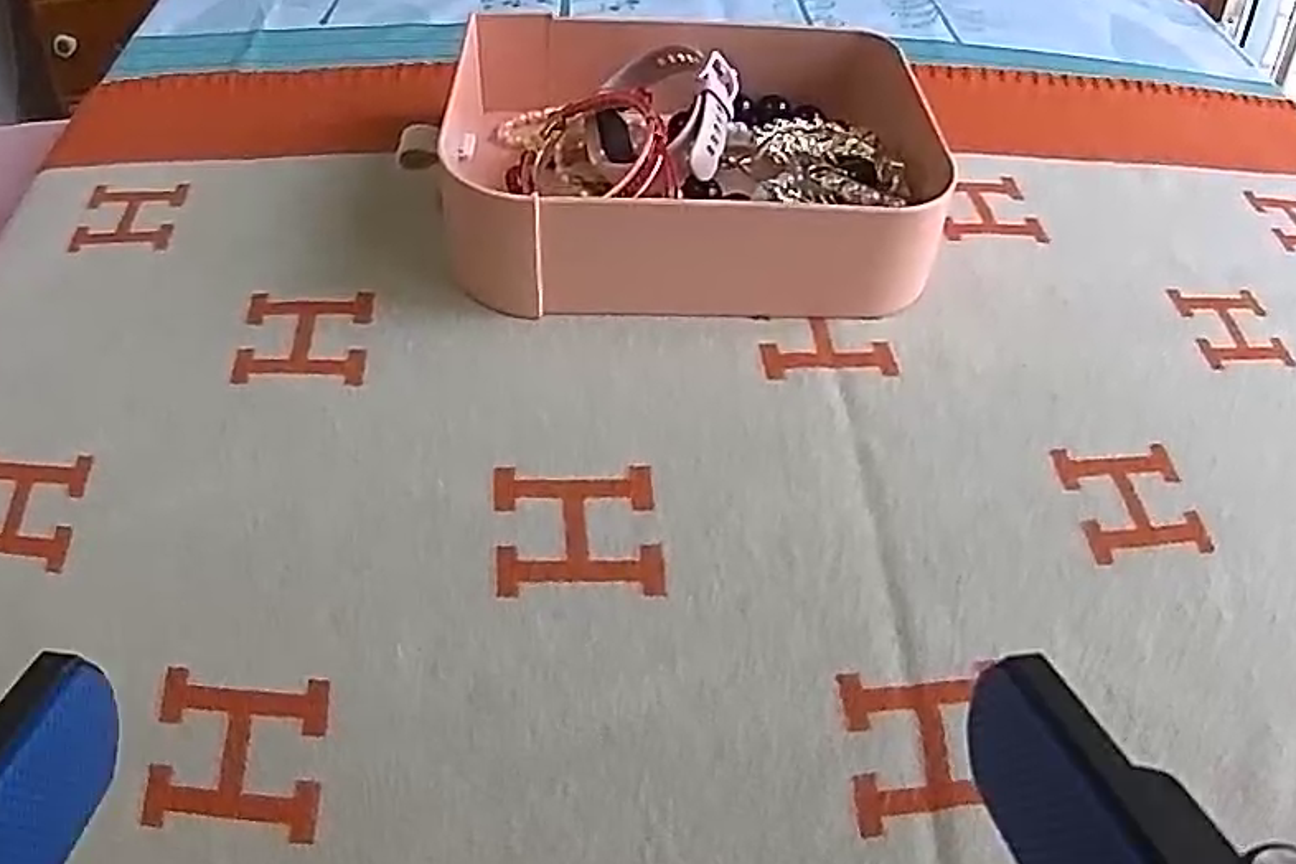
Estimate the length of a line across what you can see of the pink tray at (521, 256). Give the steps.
True size: about 18.7 cm
Edge pixels: (441, 166), (953, 166)
Apparent size = 953 - 441 = 512 px
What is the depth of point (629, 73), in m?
0.397
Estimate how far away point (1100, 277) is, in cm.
35.2
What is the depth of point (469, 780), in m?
0.227
